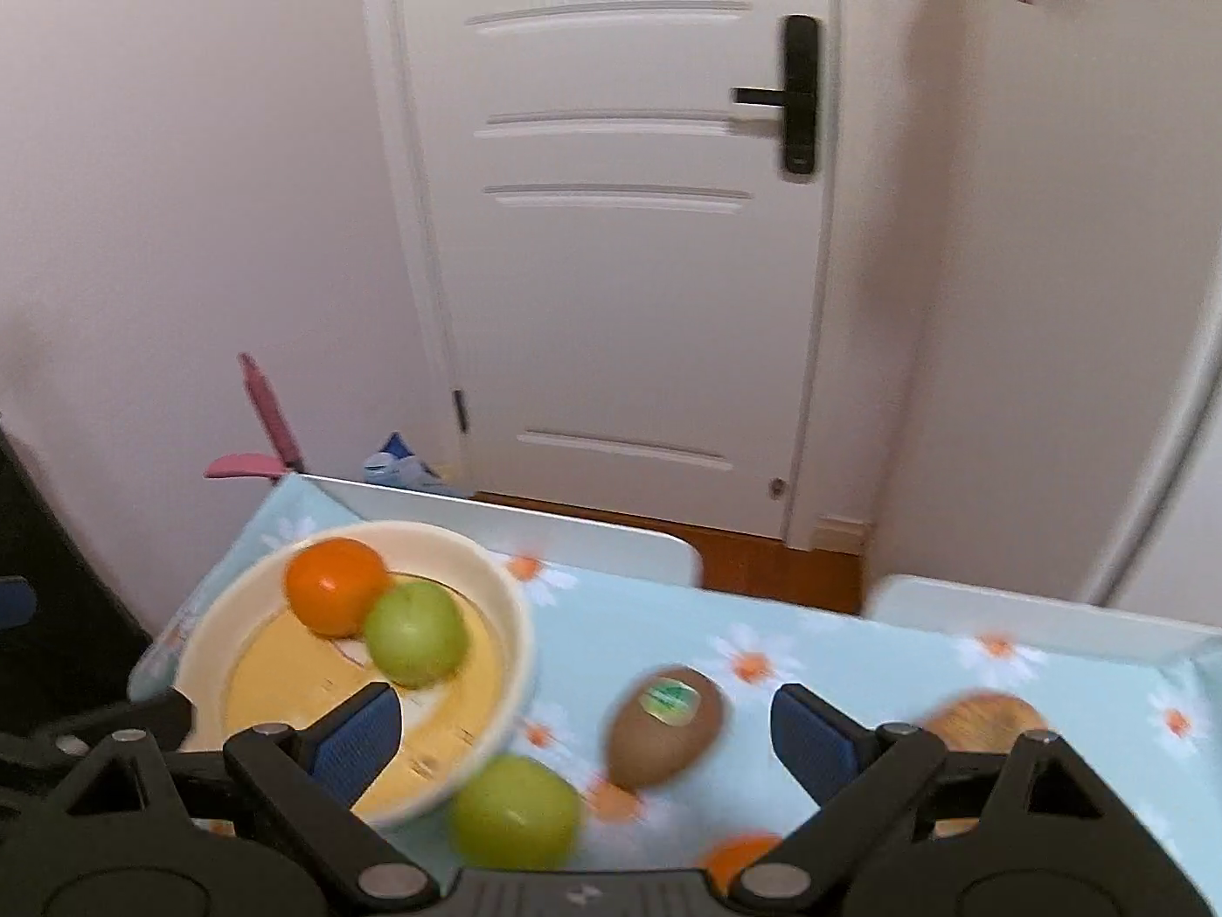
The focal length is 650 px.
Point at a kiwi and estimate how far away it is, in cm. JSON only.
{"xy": [664, 725], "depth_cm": 27.3}
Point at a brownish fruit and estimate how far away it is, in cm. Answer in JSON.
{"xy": [979, 716], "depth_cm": 23.0}
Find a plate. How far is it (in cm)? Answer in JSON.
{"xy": [520, 630], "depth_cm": 31.8}
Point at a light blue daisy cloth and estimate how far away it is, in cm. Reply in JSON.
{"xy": [835, 647], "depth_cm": 33.3}
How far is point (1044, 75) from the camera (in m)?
0.377
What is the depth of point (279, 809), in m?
0.067
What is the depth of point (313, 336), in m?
1.029
